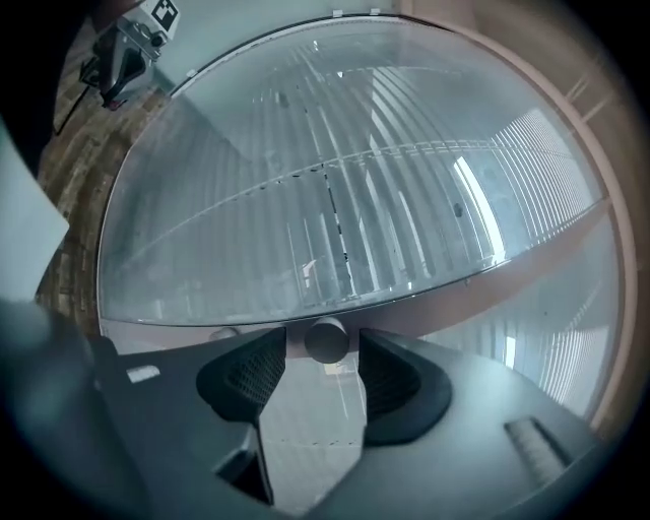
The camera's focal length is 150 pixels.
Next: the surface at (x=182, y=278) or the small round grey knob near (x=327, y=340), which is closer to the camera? the small round grey knob near (x=327, y=340)
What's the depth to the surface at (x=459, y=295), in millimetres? approximately 94 mm
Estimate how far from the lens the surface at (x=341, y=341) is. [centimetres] approximately 9.3 cm
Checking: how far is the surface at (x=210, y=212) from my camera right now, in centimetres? approximately 18.0 cm
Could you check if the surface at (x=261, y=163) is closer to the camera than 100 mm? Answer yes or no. no
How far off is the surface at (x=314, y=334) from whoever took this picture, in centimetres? approximately 9.7 cm
